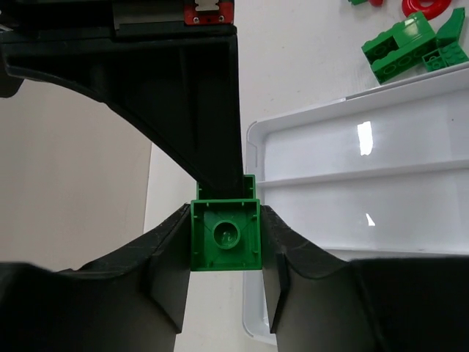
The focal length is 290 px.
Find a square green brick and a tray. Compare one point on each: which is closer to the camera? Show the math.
Square green brick: pixel (225, 224), depth ≈ 14.0 cm
Tray: pixel (363, 171), depth ≈ 31.3 cm
Depths: 14.0 < 31.3
Closer to the camera: square green brick
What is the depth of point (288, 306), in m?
0.076
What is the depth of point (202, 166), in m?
0.144
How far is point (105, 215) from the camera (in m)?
0.511
